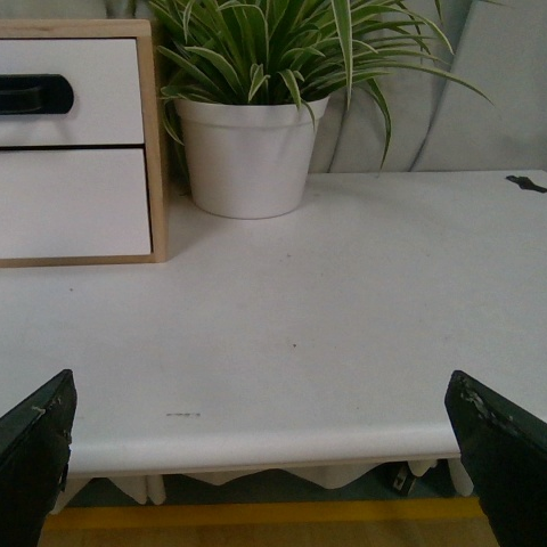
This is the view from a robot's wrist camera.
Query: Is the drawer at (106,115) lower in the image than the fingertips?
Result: No.
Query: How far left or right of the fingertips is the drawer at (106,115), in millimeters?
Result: My estimate is 96 millimeters left.
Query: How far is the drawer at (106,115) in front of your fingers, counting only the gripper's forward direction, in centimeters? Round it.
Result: 31 centimeters from the fingertips.
